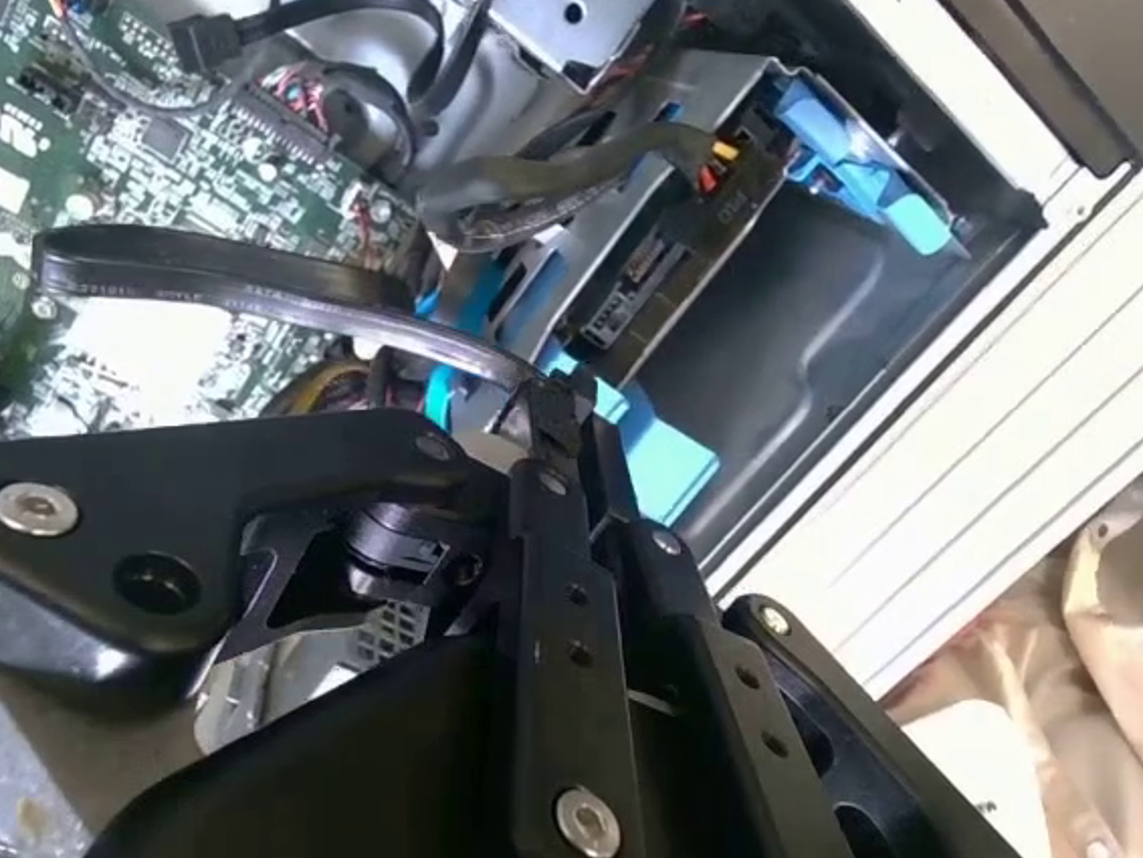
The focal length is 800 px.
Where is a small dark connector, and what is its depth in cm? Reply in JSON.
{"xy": [206, 41], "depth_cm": 23.1}
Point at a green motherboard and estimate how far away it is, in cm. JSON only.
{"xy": [19, 150], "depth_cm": 26.3}
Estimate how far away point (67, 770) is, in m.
0.061
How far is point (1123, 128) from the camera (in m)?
0.154
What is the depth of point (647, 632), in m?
0.105
